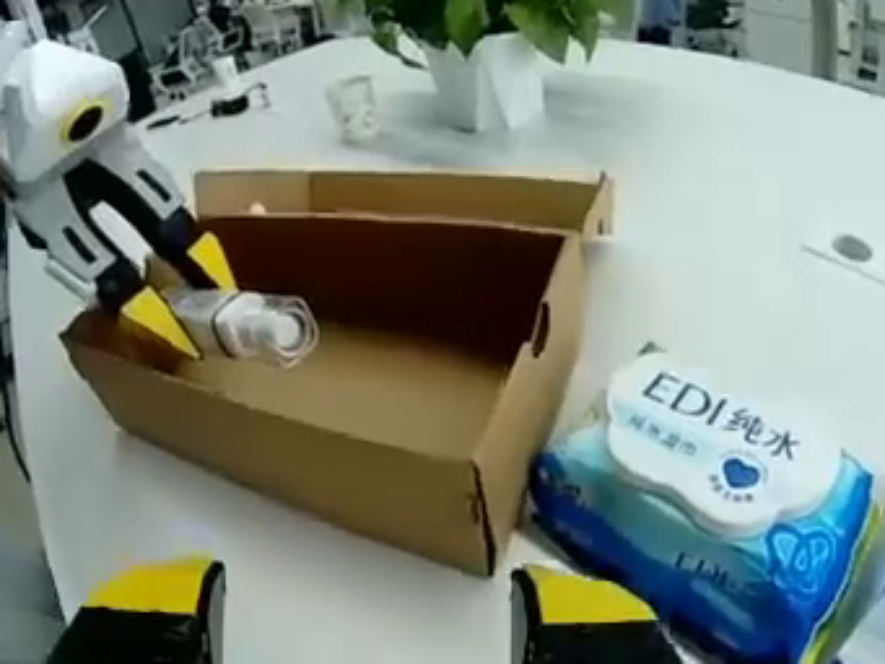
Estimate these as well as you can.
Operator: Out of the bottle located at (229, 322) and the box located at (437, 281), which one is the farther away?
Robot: box
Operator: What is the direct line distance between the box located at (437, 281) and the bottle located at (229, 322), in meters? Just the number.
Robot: 0.139
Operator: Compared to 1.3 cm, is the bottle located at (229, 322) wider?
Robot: Yes
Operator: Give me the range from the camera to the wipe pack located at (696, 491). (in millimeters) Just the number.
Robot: 164
